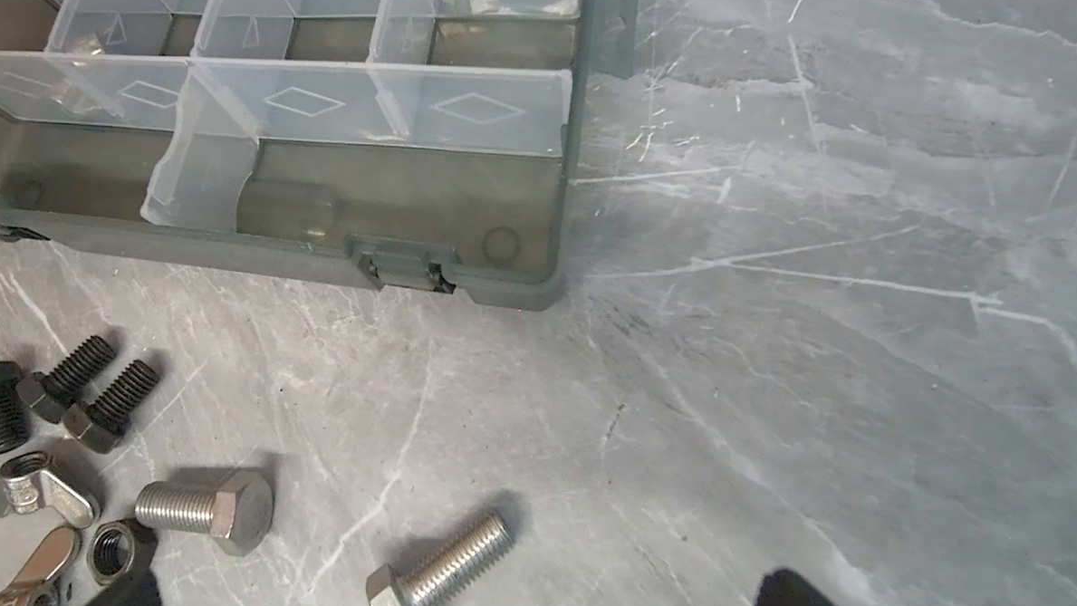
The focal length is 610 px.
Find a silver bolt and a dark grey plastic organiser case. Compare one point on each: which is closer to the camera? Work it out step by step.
Silver bolt: pixel (230, 514), depth ~ 21.4 cm
Dark grey plastic organiser case: pixel (369, 208), depth ~ 26.6 cm
Compare the depths: 21.4 < 26.6
Answer: silver bolt
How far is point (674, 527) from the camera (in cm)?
20.6
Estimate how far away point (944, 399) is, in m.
0.20
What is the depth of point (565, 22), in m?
0.27
